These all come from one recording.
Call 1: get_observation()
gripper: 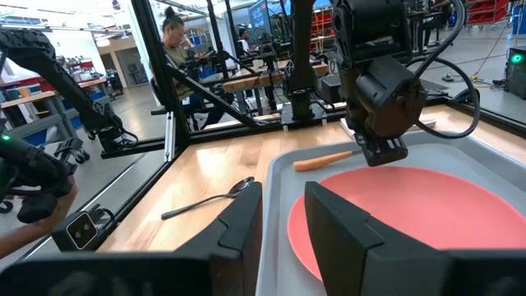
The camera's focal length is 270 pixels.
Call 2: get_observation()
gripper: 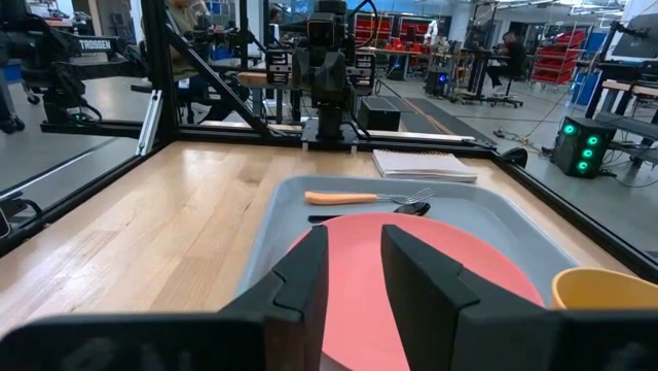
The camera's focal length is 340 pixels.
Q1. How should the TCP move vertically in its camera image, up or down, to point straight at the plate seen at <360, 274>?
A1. Down

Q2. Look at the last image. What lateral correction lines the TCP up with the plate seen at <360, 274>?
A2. Right by 23 mm

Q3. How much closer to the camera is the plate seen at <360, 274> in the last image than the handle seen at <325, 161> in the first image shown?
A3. 158 mm

